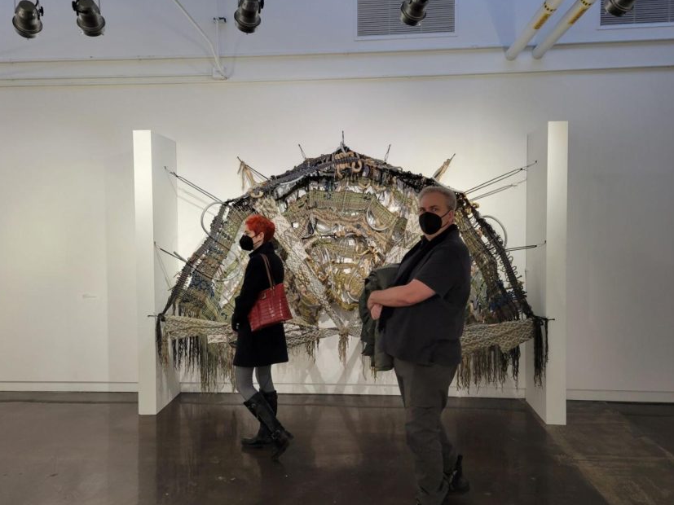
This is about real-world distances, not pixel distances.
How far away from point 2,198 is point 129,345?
1492 millimetres

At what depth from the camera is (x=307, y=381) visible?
3663mm

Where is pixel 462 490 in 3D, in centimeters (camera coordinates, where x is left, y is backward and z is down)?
(-59, -231, 112)

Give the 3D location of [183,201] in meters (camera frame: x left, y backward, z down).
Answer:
(1.16, -3.71, -0.38)

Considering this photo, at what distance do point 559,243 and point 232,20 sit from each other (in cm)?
281

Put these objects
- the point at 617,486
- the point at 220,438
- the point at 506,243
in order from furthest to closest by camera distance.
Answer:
1. the point at 506,243
2. the point at 220,438
3. the point at 617,486

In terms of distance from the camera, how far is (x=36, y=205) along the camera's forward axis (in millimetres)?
3752

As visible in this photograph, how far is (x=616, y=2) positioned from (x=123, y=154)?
3.38 m

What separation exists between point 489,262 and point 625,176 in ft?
3.86

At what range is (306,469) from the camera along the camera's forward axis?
254cm

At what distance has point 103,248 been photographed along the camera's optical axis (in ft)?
12.3

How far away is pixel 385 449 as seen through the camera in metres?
2.78

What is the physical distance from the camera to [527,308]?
3275mm

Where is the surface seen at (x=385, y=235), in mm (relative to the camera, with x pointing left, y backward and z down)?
(-341, -3434, -116)

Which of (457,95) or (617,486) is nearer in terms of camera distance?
(617,486)

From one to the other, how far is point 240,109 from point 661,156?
3039 mm

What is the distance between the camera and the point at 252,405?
8.80 feet

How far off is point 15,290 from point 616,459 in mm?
4226

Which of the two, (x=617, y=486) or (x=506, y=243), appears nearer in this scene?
(x=617, y=486)

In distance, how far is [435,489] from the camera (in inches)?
78.4

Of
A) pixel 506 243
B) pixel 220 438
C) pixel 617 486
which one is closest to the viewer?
pixel 617 486

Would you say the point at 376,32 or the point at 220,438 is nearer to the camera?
the point at 220,438

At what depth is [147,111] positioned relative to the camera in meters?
3.73
